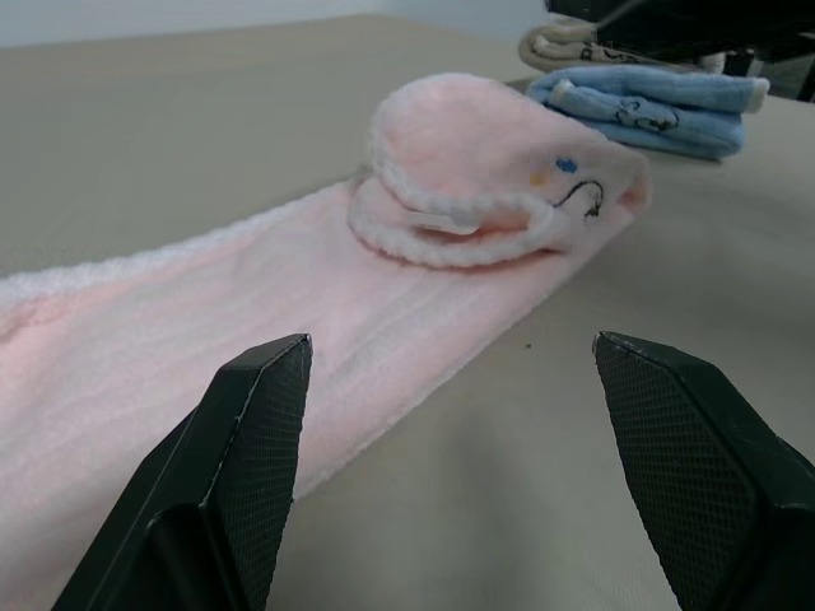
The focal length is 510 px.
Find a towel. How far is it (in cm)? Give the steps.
Pixel: (646, 107)
Edges: (642, 145), (650, 68)
Apparent size = sqrt((650 - 642)^2 + (145 - 68)^2) = 77 px
Real size: about 5.5 cm
Distance = focal length * real size / apparent size = 510 * 5.5 / 77 = 36.4 cm
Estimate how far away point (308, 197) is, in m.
0.251
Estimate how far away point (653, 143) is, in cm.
37.6
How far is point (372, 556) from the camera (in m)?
0.116
